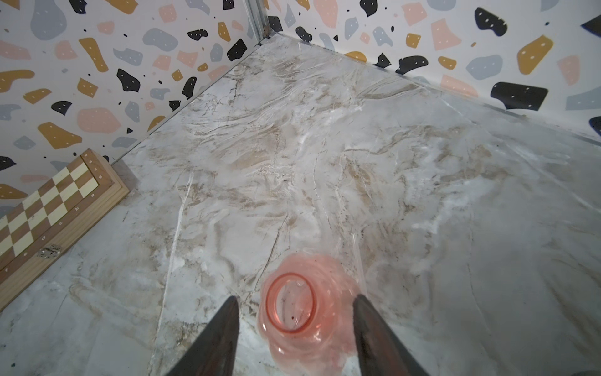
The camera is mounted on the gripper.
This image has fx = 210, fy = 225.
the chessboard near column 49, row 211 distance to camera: 318 millimeters.
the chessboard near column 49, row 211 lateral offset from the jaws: Left by 377 millimeters.
